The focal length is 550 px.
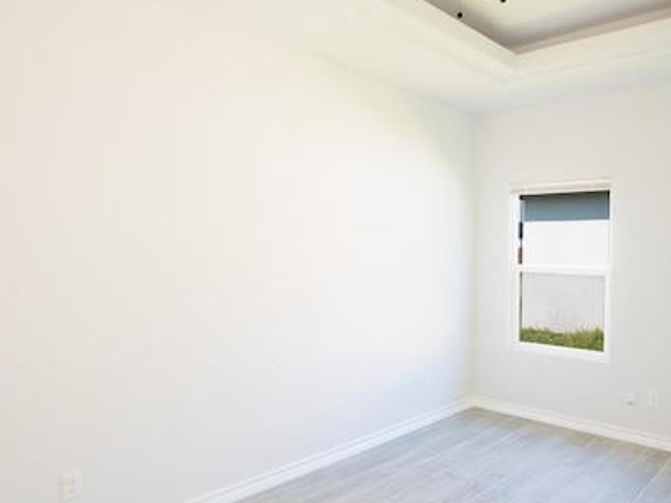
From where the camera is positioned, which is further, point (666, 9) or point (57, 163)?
point (666, 9)

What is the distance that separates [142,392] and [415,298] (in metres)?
2.23

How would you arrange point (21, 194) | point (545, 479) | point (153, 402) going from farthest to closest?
point (545, 479) > point (153, 402) > point (21, 194)

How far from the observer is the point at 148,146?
2.73 meters

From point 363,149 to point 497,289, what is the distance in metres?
1.86

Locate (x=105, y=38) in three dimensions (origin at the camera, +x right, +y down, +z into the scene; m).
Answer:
(-1.05, -0.98, 2.59)

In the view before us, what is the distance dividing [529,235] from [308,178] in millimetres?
2254

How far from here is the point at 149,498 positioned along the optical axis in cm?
276

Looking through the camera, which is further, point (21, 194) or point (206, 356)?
point (206, 356)

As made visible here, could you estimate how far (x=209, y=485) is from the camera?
299cm

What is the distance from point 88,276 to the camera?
2550mm

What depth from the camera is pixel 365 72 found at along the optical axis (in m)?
3.78

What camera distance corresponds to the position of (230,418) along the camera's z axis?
10.1ft

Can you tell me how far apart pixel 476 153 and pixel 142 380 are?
3.43 metres

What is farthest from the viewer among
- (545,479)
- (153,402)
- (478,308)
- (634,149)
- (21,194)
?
(478,308)

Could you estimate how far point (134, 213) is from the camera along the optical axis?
8.84 ft

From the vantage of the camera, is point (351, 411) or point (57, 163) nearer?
point (57, 163)

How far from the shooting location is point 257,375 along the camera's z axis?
3.22m

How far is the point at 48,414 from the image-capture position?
245 cm

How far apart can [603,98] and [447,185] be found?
137 cm

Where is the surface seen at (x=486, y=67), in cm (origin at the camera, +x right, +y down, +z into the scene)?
(104, -126, 365)

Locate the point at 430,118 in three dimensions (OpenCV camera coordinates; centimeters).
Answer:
(78, -108, 440)

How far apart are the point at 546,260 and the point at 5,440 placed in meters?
3.93
